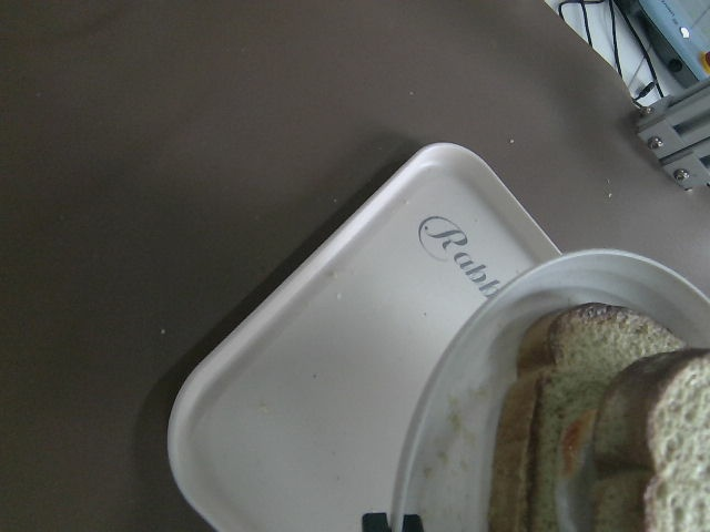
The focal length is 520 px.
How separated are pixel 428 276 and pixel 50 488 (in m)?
0.18

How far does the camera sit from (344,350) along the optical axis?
0.23 m

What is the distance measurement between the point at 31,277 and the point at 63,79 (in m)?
0.09

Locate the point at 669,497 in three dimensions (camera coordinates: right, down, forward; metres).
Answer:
(0.085, 0.062, 0.138)

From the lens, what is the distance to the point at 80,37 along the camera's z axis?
0.22 meters

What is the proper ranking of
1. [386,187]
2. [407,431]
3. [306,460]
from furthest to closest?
[386,187] > [407,431] > [306,460]

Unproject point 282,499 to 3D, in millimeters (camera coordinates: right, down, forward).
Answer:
(-29, 92, 206)

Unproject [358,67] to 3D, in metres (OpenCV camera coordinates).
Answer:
(0.002, -0.112, 0.286)

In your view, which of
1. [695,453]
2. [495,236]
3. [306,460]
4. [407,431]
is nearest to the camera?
[695,453]

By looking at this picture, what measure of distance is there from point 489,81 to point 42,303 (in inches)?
11.04

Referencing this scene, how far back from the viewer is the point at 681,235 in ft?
1.25

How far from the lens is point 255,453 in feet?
0.68

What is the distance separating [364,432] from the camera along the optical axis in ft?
0.75

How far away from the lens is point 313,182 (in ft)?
0.83

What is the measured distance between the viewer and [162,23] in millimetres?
241

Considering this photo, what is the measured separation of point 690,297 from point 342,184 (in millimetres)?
166

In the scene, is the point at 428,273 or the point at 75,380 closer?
the point at 75,380

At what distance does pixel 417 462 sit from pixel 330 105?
182 millimetres

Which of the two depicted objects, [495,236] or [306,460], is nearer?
[306,460]

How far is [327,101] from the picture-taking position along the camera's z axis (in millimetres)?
271

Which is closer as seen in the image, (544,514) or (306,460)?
(544,514)

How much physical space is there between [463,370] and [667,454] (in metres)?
0.07

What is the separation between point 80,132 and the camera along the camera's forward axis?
0.21m
